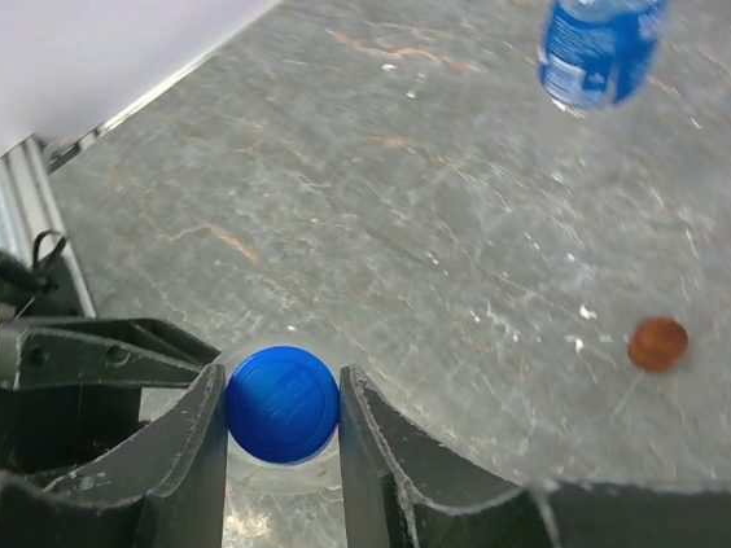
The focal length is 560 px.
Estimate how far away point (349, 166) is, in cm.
52.5
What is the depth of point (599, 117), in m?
0.454
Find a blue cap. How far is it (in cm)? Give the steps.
Location: (280, 391)
Edge pixels: (282, 346), (282, 463)
Size in pixels = 463 - 346 = 117 px
True size ≈ 2.8 cm
Depth = focal length * true size / size in pixels = 560 * 2.8 / 117 = 13.4 cm
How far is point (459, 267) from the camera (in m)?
0.448
